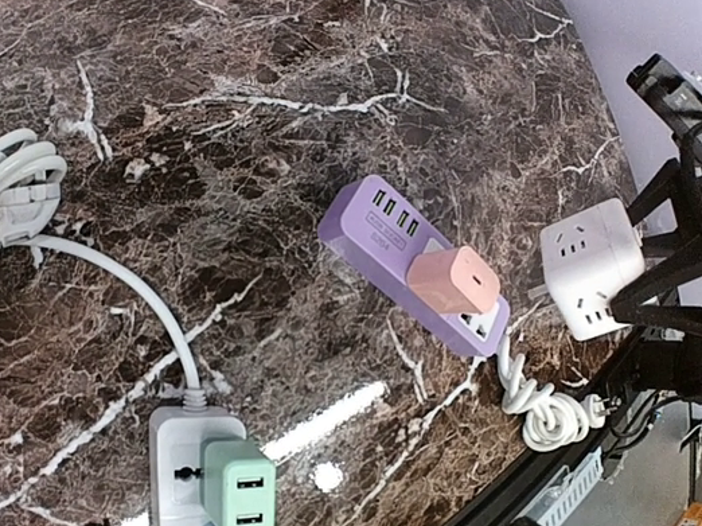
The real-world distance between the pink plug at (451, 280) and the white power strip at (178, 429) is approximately 17.0 cm.
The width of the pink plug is 5.8 cm.
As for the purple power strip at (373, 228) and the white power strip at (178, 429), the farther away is the purple power strip.
